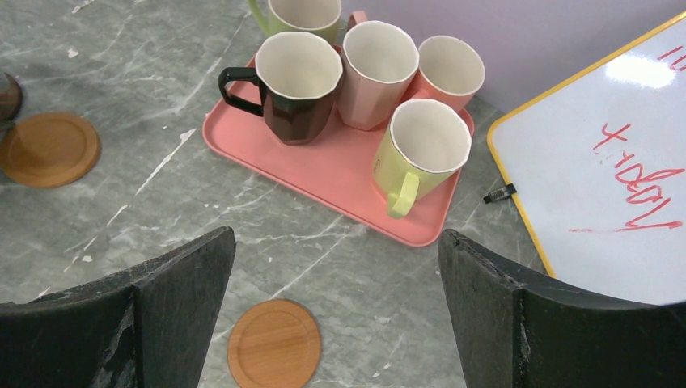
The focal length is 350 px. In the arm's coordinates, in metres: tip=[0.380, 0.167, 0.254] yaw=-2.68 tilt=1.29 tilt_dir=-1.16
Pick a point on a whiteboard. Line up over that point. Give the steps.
Whiteboard: at (586, 145)
Going straight down, the gripper lands at: (305, 301)
Offset right in the image ~ 0.293 m
Offset up in the image ~ 0.159 m
Image right, in the arm's axes = (cos(yaw), sin(yaw)) = (cos(-2.68), sin(-2.68)) = (-0.895, -0.445)
Image up, in the arm's axes = (-sin(yaw), cos(yaw)) = (0.445, -0.895)
Move = offset right * image right + offset up * image up = 0.293 * (-0.895, -0.445) + 0.159 * (0.445, -0.895) = (-0.191, -0.273) m
New position = tip + move = (0.380, 0.167) + (-0.191, -0.273) = (0.189, -0.106) m
Distance to move = sqrt((-0.191)**2 + (-0.273)**2) = 0.333 m
Lined up before the move (within 0.02 m)? 0.333 >= 0.02, so no
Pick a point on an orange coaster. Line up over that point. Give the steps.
Orange coaster: at (275, 339)
Going straight down, the gripper lands at: (305, 301)
Offset right in the image ~ -0.028 m
Offset up in the image ~ -0.038 m
Image right, in the arm's axes = (cos(yaw), sin(yaw)) = (cos(-2.68), sin(-2.68)) = (-0.895, -0.445)
Image up, in the arm's axes = (-sin(yaw), cos(yaw)) = (0.445, -0.895)
Move = offset right * image right + offset up * image up = -0.028 * (-0.895, -0.445) + (-0.038) * (0.445, -0.895) = (0.008, 0.046) m
New position = tip + move = (0.380, 0.167) + (0.008, 0.046) = (0.388, 0.213) m
Distance to move = sqrt(0.008**2 + 0.046**2) = 0.047 m
Lined up before the move (within 0.02 m)? 0.047 >= 0.02, so no
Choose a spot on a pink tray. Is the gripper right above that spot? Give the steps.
Pink tray: at (322, 167)
Going straight down, the gripper lands at: (305, 301)
Offset right in the image ~ 0.011 m
Offset up in the image ~ 0.157 m
Image right, in the arm's axes = (cos(yaw), sin(yaw)) = (cos(-2.68), sin(-2.68)) = (-0.895, -0.445)
Image up, in the arm's axes = (-sin(yaw), cos(yaw)) = (0.445, -0.895)
Move = offset right * image right + offset up * image up = 0.011 * (-0.895, -0.445) + 0.157 * (0.445, -0.895) = (0.060, -0.145) m
New position = tip + move = (0.380, 0.167) + (0.060, -0.145) = (0.440, 0.022) m
Distance to move = sqrt(0.060**2 + (-0.145)**2) = 0.157 m
Lined up (within 0.02 m)? 0.157 >= 0.02, so no
